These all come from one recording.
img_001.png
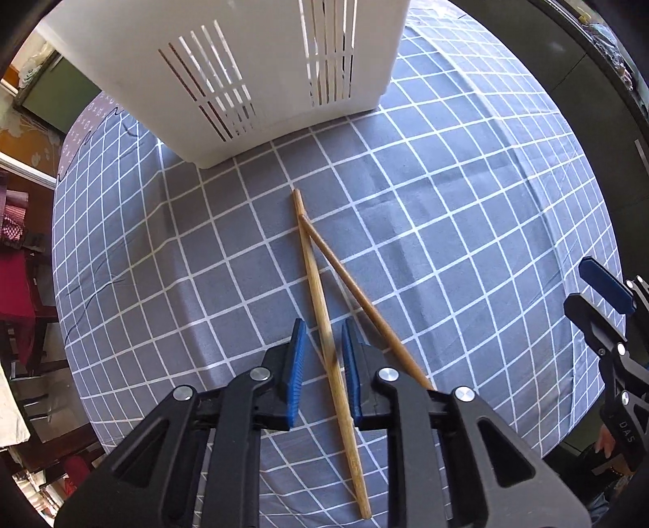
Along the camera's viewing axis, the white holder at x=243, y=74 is 8.0 centimetres out.
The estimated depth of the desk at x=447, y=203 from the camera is 13.6 centimetres.
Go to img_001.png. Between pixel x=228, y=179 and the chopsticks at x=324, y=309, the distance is 9.9 centimetres.
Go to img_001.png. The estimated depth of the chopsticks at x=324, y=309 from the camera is 13.1 centimetres.
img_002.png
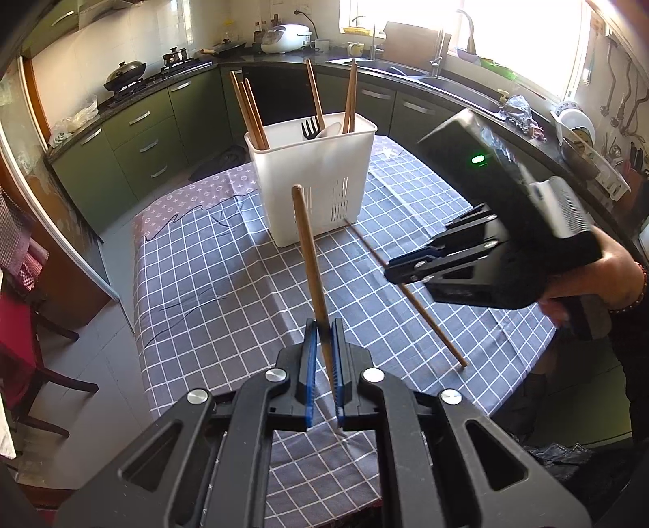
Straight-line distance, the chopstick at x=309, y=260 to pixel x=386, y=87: 93.4 centimetres.
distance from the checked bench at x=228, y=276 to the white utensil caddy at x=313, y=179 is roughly 17.1 centimetres
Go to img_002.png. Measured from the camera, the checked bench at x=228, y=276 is 32.3 centimetres away.
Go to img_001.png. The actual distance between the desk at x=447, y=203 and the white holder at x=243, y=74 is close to 13.1 centimetres.
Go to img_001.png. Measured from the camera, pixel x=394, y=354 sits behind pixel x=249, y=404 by 6.5 centimetres.
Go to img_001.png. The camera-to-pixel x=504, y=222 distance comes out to 13.3 centimetres.
